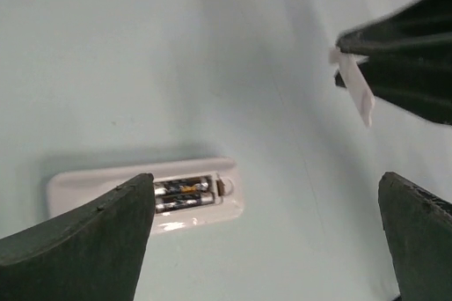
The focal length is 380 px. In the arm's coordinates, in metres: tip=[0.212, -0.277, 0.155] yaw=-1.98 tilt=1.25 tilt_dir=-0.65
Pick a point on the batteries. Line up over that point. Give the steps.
Batteries: pixel (184, 188)
Where the gripper would land: (149, 216)
Error right in the picture ≈ 0.017 m
Error up in the picture ≈ 0.018 m
Picture right, in the arm's axes = (cos(yaw), sin(yaw)) = (cos(-1.98), sin(-1.98)) = (-0.398, -0.917)
Picture up, in the arm's axes = (-sin(yaw), cos(yaw)) = (0.917, -0.398)
Move = error right × picture right + error up × picture up = 0.017 × (-0.398, -0.917) + 0.018 × (0.917, -0.398) = (0.010, -0.023) m
Goal = tip + move = (0.212, -0.277) + (0.010, -0.023) = (0.222, -0.300) m
Length of the move = √(0.010² + (-0.023)²) = 0.025 m
Lined up before the move (within 0.02 m)? 0.025 ≥ 0.02, so no
